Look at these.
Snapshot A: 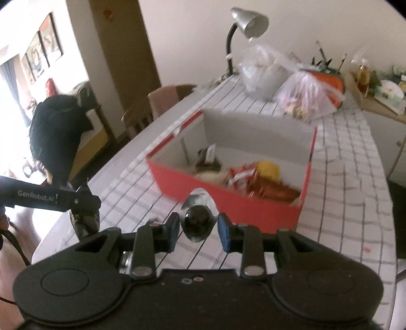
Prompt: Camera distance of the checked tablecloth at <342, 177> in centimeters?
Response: 33.5 cm.

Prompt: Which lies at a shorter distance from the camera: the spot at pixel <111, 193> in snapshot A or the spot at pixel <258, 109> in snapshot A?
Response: The spot at pixel <111, 193> in snapshot A.

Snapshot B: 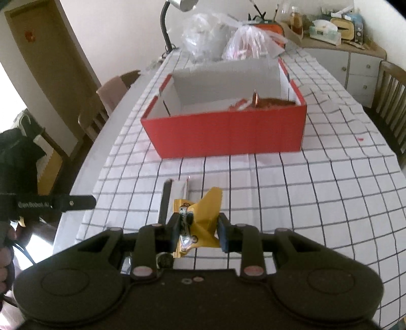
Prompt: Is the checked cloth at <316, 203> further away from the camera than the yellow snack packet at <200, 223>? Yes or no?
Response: Yes.

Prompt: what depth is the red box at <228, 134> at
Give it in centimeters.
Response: 30.8 cm.

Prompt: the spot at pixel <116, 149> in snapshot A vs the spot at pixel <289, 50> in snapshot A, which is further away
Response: The spot at pixel <116, 149> in snapshot A.

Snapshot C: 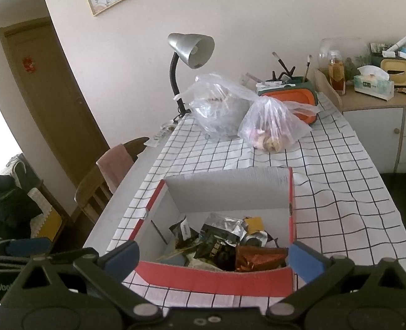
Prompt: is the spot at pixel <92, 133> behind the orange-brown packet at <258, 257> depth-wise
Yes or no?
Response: Yes.

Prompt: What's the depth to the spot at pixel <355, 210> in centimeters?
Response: 38.4 cm.

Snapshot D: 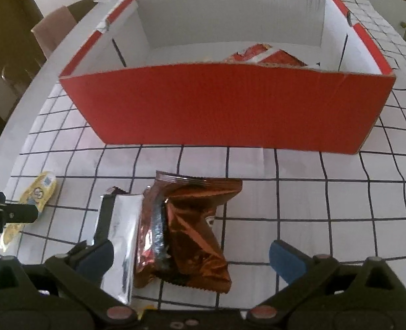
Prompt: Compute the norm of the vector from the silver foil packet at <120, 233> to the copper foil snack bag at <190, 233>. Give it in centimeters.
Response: 7.3 cm.

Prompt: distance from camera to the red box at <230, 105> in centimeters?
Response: 18.8 cm.

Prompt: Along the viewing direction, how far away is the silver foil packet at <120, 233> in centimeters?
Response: 19.1 cm.

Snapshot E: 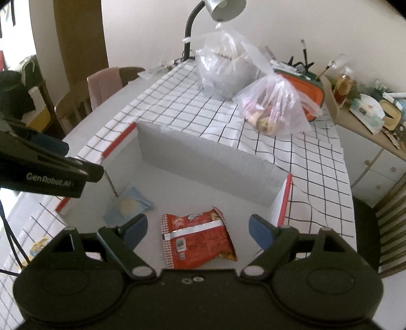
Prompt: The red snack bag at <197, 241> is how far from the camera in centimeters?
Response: 26.7 cm.

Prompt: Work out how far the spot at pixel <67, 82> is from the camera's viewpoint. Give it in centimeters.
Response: 158.6 cm.

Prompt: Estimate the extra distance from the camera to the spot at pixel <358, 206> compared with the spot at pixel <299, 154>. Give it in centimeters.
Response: 26.2 cm.

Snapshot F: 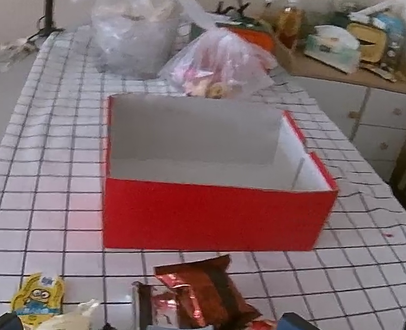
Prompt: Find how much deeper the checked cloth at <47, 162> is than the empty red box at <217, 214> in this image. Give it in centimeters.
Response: 14.0 cm.

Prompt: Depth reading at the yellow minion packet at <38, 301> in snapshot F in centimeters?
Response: 38.0 cm.

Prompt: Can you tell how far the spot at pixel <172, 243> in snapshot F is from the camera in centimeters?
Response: 48.2 cm.

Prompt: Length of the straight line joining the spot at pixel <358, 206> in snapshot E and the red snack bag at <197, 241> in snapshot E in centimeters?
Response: 92.6 cm.

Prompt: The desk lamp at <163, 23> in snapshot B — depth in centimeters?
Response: 73.3 cm.

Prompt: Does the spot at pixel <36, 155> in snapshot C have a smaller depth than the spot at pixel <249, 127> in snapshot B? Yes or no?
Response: No.

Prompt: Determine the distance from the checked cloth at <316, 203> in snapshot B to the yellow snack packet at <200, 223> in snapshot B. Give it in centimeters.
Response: 21.7 cm.

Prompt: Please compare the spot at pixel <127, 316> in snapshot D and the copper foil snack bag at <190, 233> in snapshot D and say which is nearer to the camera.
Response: The spot at pixel <127, 316> in snapshot D.

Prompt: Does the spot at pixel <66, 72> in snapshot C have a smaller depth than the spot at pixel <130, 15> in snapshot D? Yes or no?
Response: No.

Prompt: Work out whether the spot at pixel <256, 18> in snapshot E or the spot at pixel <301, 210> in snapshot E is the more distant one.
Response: The spot at pixel <256, 18> in snapshot E.

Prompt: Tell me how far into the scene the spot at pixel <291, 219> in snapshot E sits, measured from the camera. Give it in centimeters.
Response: 32.3 cm.

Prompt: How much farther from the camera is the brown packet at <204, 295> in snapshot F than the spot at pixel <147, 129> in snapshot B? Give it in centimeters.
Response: 5.4 cm.

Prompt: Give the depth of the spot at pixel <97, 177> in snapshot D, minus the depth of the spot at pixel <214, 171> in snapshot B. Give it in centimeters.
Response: -9.0 cm.

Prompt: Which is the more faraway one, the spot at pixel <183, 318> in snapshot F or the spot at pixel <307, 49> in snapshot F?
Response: The spot at pixel <307, 49> in snapshot F.

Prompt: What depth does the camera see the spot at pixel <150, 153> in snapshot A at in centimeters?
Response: 35.2 cm.

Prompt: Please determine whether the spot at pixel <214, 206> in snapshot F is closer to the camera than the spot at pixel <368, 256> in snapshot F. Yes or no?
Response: Yes.

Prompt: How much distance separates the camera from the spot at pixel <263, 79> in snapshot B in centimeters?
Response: 40.8 cm.

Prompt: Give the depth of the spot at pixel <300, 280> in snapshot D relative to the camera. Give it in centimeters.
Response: 6.8 cm.

